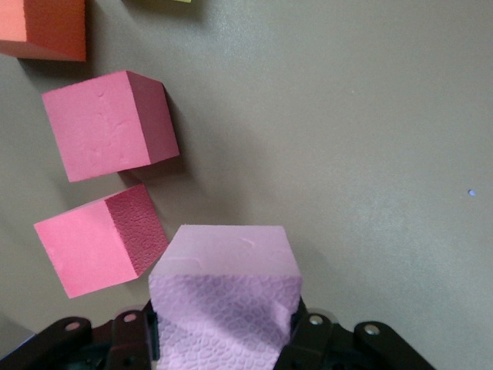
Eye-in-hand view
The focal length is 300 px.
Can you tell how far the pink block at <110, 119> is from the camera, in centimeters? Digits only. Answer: 18.8
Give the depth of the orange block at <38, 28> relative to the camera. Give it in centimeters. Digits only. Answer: 19.2
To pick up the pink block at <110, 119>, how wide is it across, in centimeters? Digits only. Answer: 7.9
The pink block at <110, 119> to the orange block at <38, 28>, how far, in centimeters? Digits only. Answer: 7.7
